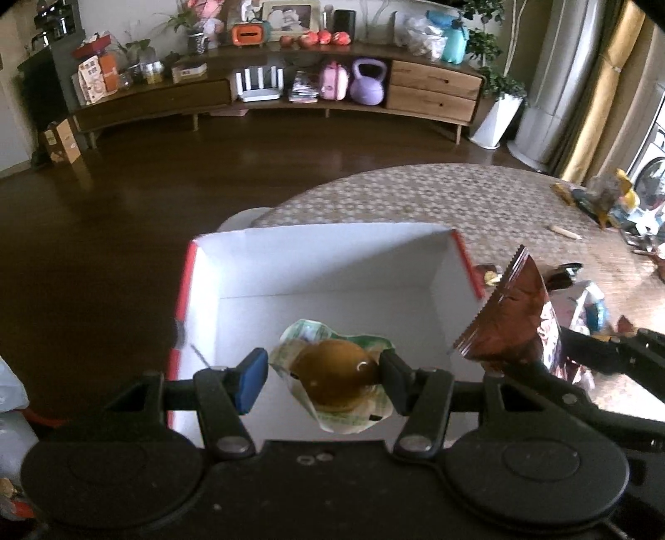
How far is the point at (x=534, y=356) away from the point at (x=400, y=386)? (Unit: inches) Going straight from the point at (x=534, y=356) to the point at (x=400, y=386) covers 3.3 in.
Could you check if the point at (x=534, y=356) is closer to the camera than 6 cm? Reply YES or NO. NO
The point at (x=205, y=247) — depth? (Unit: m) From where the picture was taken, the point at (x=205, y=247) is about 0.305 m away.
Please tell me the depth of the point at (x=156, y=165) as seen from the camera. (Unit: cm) From the viewpoint of this photo, the point at (x=156, y=165) is 142.8 cm away.
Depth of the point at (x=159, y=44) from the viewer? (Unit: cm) Along the camera's viewing axis, the point at (x=159, y=44) is 130.8 cm out.
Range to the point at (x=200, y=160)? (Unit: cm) The estimated depth of the point at (x=200, y=160) from the camera is 144.1 cm.
